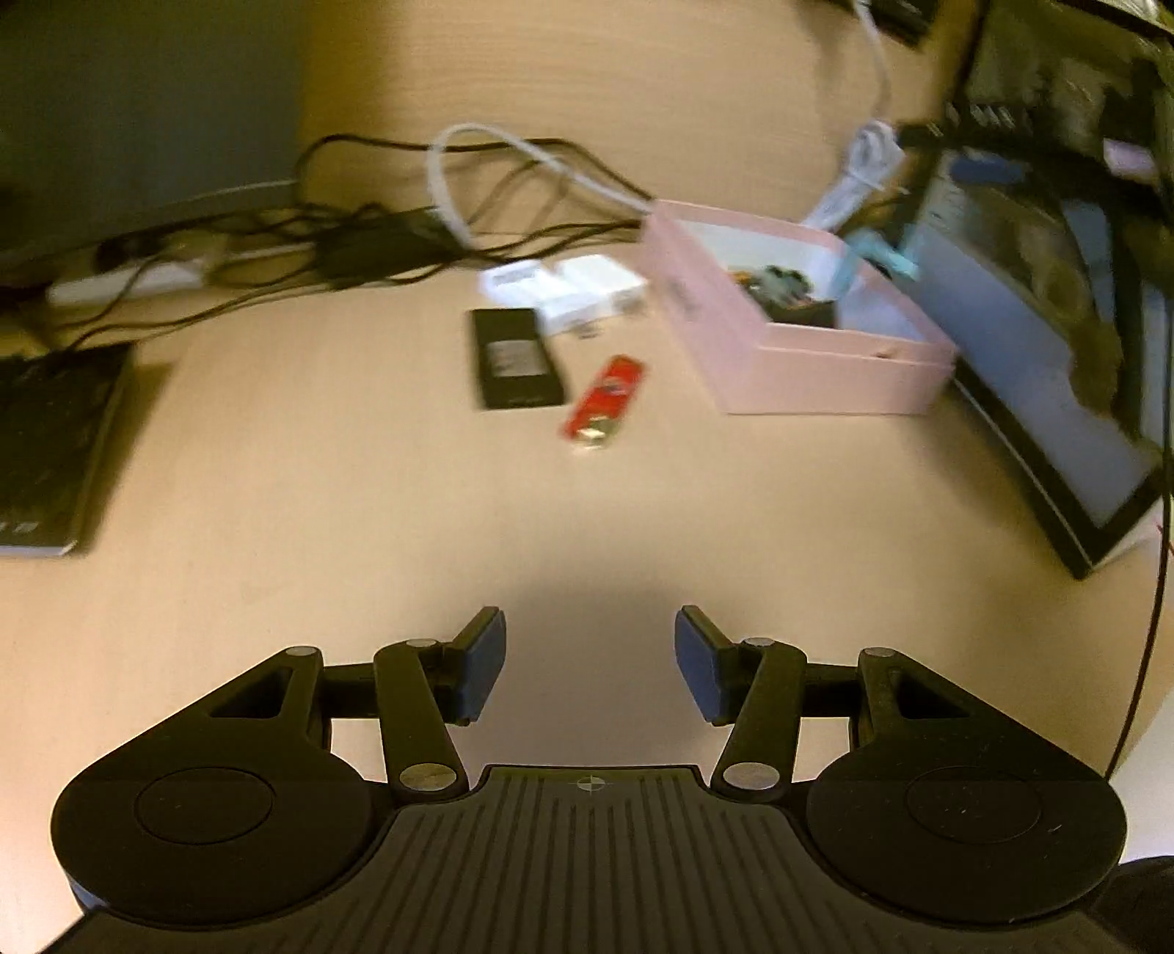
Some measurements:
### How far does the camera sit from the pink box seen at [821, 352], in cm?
31 centimeters from the camera.

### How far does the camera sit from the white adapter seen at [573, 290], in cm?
38 centimeters from the camera.

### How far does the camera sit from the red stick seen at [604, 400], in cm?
31 centimeters from the camera.

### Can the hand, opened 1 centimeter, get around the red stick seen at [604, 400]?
no

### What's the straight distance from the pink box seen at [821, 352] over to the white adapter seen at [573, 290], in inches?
7 inches or so.

